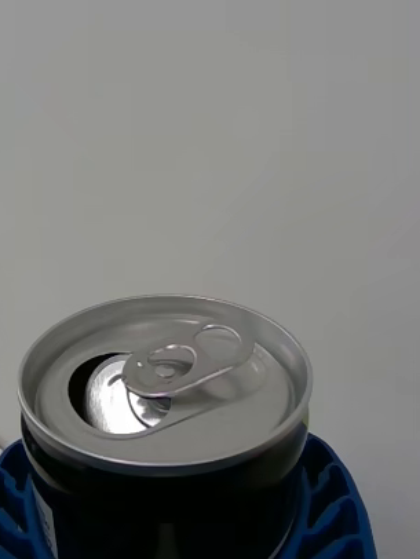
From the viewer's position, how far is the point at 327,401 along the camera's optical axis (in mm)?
302

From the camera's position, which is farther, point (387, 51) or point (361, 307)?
point (361, 307)

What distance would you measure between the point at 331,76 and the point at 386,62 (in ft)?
0.080

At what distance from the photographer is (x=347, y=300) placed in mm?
273

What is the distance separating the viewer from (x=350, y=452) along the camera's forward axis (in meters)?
0.304

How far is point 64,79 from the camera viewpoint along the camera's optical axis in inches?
13.57

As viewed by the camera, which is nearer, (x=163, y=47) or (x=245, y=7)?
(x=245, y=7)

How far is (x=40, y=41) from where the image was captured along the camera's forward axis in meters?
0.346

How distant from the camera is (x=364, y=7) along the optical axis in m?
0.222

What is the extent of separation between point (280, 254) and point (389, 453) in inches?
4.60

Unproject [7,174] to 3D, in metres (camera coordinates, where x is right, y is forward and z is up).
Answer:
(-0.163, 0.422, 0.085)

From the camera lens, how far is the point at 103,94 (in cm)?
32.7

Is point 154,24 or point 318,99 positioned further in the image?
point 154,24

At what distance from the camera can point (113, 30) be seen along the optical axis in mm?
306

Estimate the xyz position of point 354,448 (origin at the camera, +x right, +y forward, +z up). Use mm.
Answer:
(77, 300, -91)

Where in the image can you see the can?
(165,424)

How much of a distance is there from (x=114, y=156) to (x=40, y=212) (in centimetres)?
10.4

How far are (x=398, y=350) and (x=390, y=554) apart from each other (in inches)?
4.97
